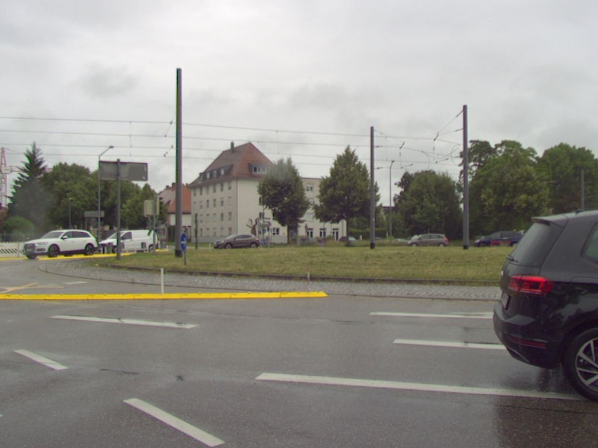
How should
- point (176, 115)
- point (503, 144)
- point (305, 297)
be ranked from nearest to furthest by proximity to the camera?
point (305, 297) < point (176, 115) < point (503, 144)

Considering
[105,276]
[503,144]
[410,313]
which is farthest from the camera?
[503,144]

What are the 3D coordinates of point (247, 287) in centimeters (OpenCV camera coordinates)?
(-113, 137, 1340)

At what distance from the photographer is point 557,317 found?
5092 millimetres

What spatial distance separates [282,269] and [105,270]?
644 centimetres

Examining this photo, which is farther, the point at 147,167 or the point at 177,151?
the point at 177,151

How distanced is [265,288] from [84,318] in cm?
469

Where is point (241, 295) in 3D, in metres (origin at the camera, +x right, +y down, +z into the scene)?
(-1.13, 1.37, 12.07)

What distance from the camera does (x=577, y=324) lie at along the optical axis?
5.05 m

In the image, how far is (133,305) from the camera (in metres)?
11.3

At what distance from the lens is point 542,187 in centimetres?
7044

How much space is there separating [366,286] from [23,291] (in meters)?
7.94

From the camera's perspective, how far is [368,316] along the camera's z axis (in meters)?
9.56

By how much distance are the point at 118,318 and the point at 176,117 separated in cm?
1990

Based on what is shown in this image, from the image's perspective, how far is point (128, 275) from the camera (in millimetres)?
17226

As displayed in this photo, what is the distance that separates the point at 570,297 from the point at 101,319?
6.97 metres

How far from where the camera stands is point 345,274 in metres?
14.6

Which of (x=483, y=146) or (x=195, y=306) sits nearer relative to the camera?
(x=195, y=306)

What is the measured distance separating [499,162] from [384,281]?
6492 cm

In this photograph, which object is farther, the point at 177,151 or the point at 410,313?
the point at 177,151

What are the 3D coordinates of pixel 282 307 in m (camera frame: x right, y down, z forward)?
(-0.29, 1.40, 10.57)

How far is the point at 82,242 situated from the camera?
126ft

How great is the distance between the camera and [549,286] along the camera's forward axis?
5017 mm
